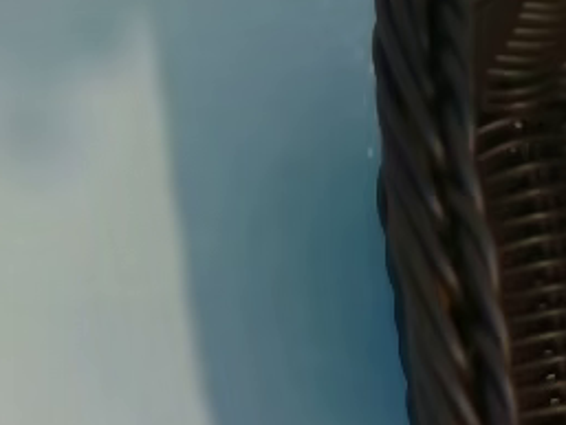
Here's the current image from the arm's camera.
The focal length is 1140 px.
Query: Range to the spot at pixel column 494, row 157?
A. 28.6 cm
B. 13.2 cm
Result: A.
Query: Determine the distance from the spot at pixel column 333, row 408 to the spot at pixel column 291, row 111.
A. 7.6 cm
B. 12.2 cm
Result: A.
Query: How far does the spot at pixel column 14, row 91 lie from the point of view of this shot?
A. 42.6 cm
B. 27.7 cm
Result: B.
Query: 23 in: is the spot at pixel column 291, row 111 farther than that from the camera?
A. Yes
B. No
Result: B.
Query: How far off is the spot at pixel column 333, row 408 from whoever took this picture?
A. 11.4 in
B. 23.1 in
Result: A.
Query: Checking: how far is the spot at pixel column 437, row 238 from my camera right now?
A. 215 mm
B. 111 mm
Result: A.
